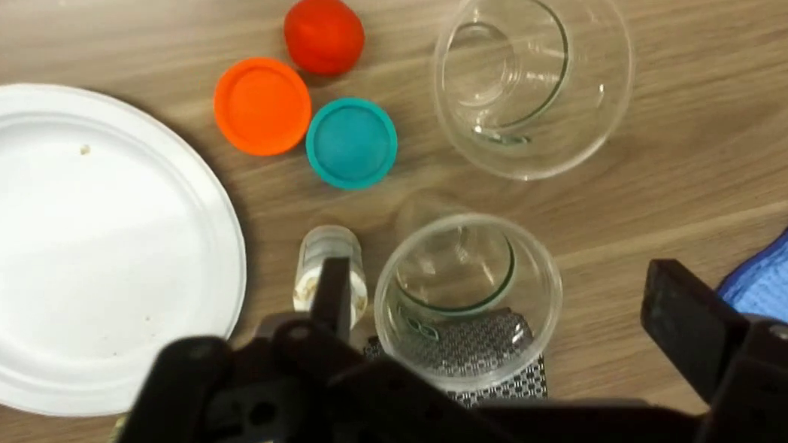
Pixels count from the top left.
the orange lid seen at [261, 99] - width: 5.0 cm
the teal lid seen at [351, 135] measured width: 5.0 cm
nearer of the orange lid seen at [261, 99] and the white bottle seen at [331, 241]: the orange lid
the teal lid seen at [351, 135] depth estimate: 30.9 cm
